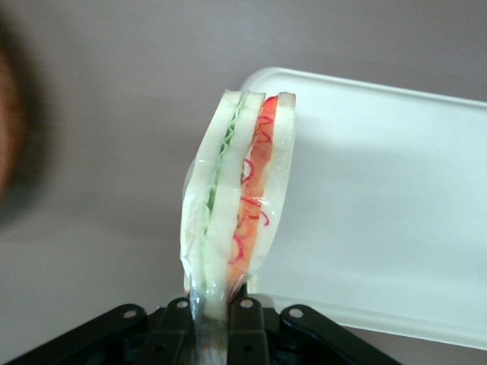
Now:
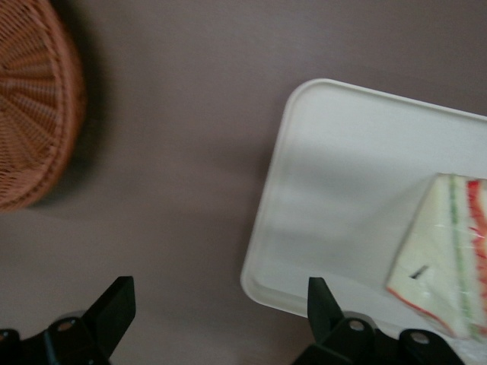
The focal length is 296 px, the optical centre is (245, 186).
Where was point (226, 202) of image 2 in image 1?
hidden
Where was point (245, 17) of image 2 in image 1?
[187, 7]
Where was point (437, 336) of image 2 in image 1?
on the gripper
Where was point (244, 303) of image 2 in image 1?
hidden
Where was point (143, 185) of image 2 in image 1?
[99, 196]
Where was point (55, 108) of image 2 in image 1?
out of view
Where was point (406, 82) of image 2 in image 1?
[358, 65]
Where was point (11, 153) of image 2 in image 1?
out of view
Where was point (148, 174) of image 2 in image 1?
[103, 184]
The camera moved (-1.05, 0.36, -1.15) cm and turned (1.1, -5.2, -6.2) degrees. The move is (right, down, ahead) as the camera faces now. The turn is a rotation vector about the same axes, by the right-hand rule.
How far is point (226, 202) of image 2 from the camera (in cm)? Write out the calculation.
Match in image 1: hidden, so can't triangulate
Depth ≈ 34.2 cm
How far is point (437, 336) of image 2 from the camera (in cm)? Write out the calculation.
Match in image 1: it moves with the camera, so can't triangulate
Depth ≈ 9.5 cm
